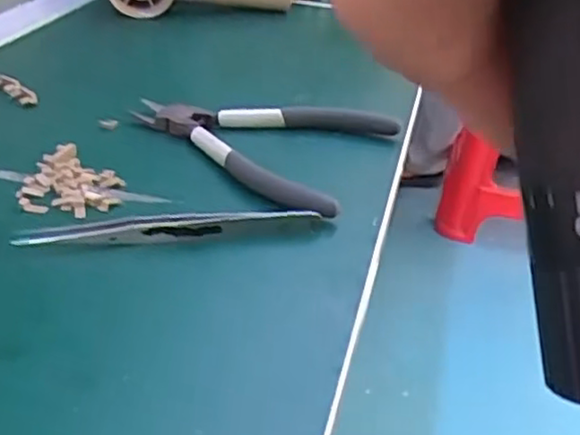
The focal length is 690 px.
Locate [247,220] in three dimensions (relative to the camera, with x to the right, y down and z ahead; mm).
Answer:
(-19, 1, 309)

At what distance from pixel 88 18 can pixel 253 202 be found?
302 millimetres

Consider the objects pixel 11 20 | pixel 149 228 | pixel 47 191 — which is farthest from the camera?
pixel 11 20

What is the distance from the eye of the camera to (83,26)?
1.786ft

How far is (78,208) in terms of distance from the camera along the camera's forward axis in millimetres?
320

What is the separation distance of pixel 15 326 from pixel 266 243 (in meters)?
0.11

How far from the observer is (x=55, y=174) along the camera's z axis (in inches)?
13.40

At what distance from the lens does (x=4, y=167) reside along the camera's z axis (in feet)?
1.14

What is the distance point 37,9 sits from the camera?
1.909 feet

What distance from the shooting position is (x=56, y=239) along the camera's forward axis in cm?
29.0

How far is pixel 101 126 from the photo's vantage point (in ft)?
1.28

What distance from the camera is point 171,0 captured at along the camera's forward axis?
576mm

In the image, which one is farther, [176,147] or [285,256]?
[176,147]

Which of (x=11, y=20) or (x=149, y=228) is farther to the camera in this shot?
(x=11, y=20)

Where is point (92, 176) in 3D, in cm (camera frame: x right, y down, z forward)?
(-9.8, -2.0, 34.2)

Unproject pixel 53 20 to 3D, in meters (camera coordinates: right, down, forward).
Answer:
(-0.190, -0.158, 0.555)

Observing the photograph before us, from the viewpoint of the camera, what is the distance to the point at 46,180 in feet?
1.10

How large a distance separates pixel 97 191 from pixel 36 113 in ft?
0.34

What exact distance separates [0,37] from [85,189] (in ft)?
0.85

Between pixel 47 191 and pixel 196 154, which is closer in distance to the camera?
pixel 47 191

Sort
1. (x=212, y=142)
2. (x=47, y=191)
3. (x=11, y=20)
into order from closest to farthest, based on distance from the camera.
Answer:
(x=47, y=191) < (x=212, y=142) < (x=11, y=20)

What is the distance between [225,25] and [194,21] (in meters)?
0.03
